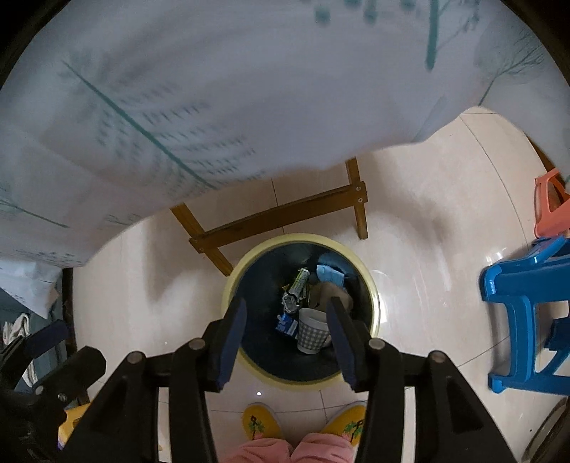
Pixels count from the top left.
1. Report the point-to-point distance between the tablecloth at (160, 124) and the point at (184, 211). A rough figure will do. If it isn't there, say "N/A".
approximately 41 cm
